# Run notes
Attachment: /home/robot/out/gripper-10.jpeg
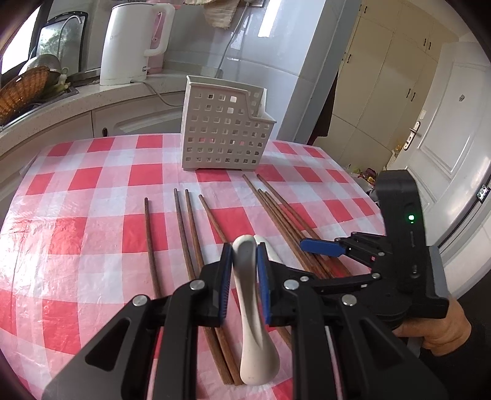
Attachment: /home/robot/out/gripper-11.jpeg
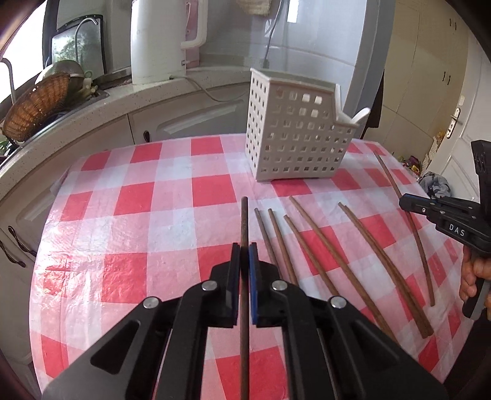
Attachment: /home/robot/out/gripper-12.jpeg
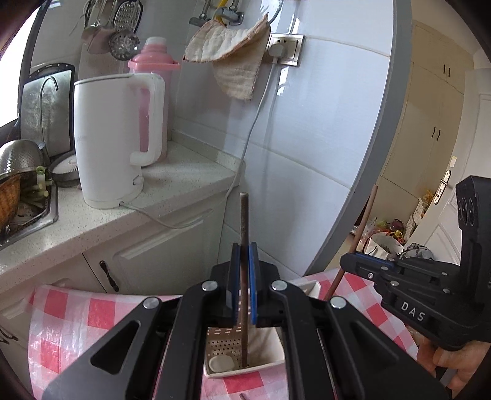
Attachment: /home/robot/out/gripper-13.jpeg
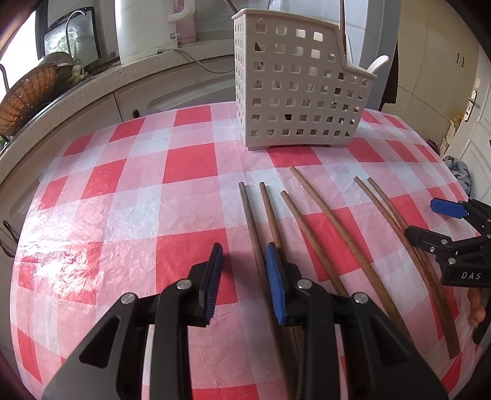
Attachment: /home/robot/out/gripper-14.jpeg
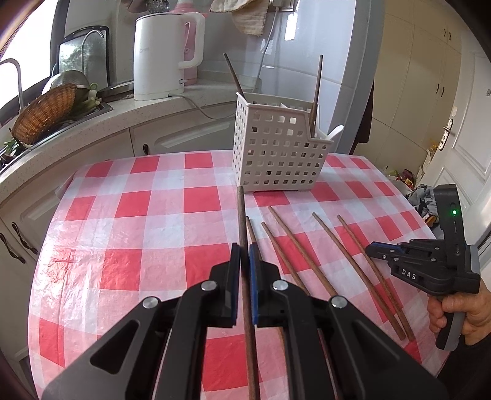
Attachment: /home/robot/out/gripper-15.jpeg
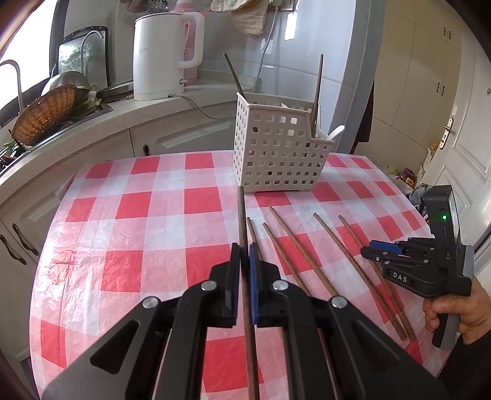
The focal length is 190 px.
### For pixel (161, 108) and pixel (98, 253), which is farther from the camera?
pixel (161, 108)

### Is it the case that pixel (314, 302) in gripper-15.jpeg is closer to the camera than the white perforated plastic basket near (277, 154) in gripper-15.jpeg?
yes

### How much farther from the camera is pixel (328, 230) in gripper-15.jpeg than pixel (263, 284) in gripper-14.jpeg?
19.0 cm

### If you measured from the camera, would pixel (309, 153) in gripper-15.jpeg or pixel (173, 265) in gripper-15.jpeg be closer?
pixel (173, 265) in gripper-15.jpeg

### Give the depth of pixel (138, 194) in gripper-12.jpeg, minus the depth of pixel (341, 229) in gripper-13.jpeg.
22.3 cm

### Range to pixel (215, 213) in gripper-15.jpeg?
27.3 cm

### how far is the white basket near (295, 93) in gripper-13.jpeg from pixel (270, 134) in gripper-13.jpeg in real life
5.3 cm

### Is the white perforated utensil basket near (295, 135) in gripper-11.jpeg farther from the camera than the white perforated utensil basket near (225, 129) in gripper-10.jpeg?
no

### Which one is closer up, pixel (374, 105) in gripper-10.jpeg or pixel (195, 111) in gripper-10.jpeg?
pixel (195, 111) in gripper-10.jpeg

